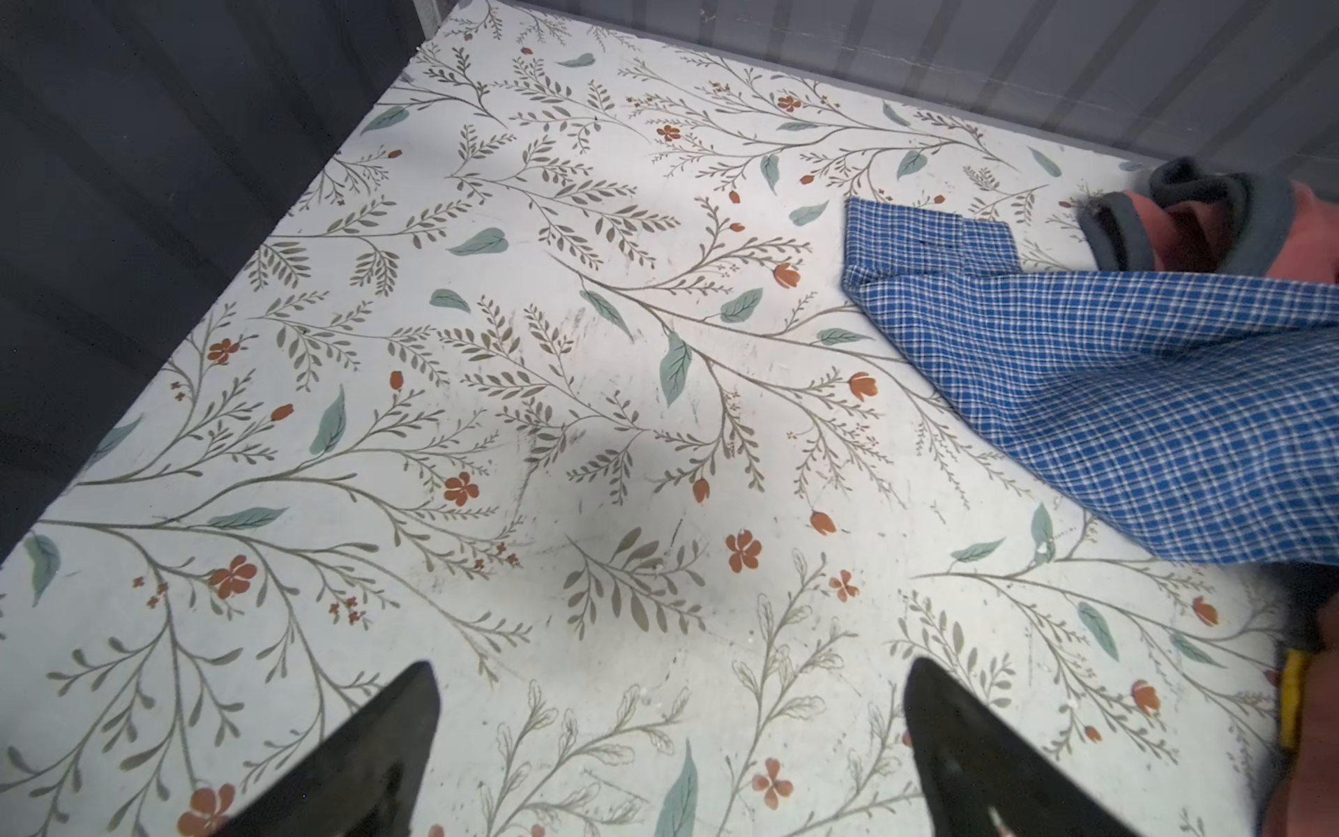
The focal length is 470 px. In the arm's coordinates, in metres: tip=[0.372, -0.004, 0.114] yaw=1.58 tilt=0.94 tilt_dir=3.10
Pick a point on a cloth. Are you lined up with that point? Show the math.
Cloth: at (1155, 388)
Where the gripper would land if lowered straight down: (649, 683)
Gap right in the image ~ 0.221 m
Gap up in the image ~ 0.105 m
Image right, in the arm's axes = (cos(yaw), sin(yaw)) = (cos(1.58), sin(1.58)) = (-0.009, 1.000)
Image up, in the arm's axes = (-sin(yaw), cos(yaw)) = (-1.000, -0.009)
Move = gap right * image right + gap up * image up = 0.221 * (-0.009, 1.000) + 0.105 * (-1.000, -0.009) = (-0.107, 0.220) m
Goal = tip + move = (0.372, -0.004) + (-0.107, 0.220) = (0.265, 0.216) m
Distance to move = sqrt((-0.107)**2 + 0.220**2) = 0.245 m
Lined up (within 0.02 m)? 0.245 >= 0.02, so no
